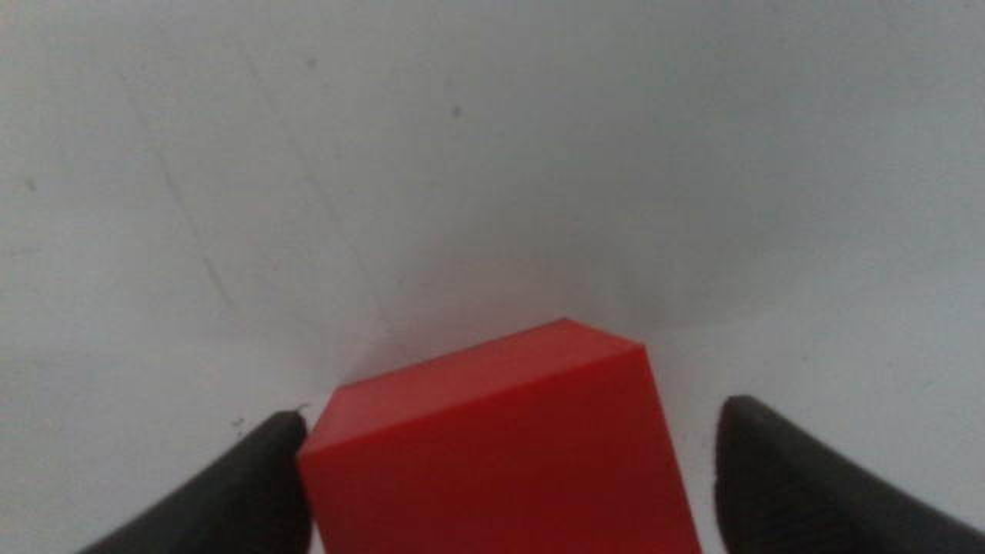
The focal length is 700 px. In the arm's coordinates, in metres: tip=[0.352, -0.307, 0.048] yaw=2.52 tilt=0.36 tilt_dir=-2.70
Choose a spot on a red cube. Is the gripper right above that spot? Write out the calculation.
Red cube: at (494, 451)
Going straight down, the gripper lands at: (515, 458)
Error right in the picture ≈ -0.007 m
Error up in the picture ≈ 0.008 m
Picture right, in the arm's axes = (cos(yaw), sin(yaw)) = (cos(2.52), sin(2.52)) = (-0.813, 0.582)
Picture up, in the arm's axes = (-sin(yaw), cos(yaw)) = (-0.582, -0.813)
Move = error right * picture right + error up * picture up = -0.007 * (-0.813, 0.582) + 0.008 * (-0.582, -0.813) = (0.001, -0.011) m
Target = tip + move = (0.352, -0.307) + (0.001, -0.011) = (0.353, -0.318) m
Length of the move = sqrt(0.001^2 + (-0.011)^2) = 0.011 m
Lined up (within 0.02 m)? 0.011 < 0.02, so yes
